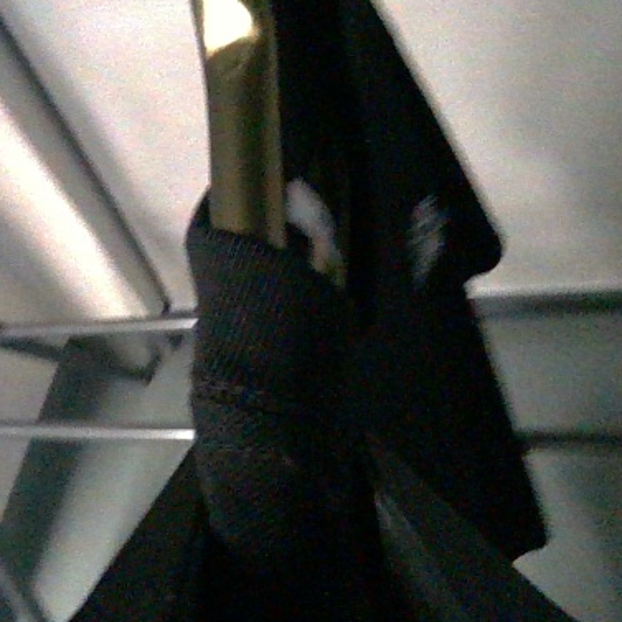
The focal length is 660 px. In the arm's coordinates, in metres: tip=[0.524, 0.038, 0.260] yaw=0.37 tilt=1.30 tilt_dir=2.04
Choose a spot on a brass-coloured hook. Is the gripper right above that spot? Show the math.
Brass-coloured hook: pixel (240, 65)
Where the gripper would land: (266, 450)
Error right in the picture ≈ 0.011 m, ignoring height (the point only appears left of the landing spot because of the viewpoint)
Error up in the picture ≈ 0.026 m
Picture right, in the arm's axes = (cos(yaw), sin(yaw)) = (cos(0.37), sin(0.37)) = (0.932, 0.362)
Picture up, in the arm's axes = (-sin(yaw), cos(yaw)) = (-0.362, 0.932)
Move = error right × picture right + error up × picture up = 0.011 × (0.932, 0.362) + 0.026 × (-0.362, 0.932) = (0.001, 0.028) m
Goal = tip + move = (0.524, 0.038) + (0.001, 0.028) = (0.525, 0.066) m
Distance to move = √(0.001² + 0.028²) = 0.028 m
Lined up (within 0.02 m)? 0.028 ≥ 0.02, so no
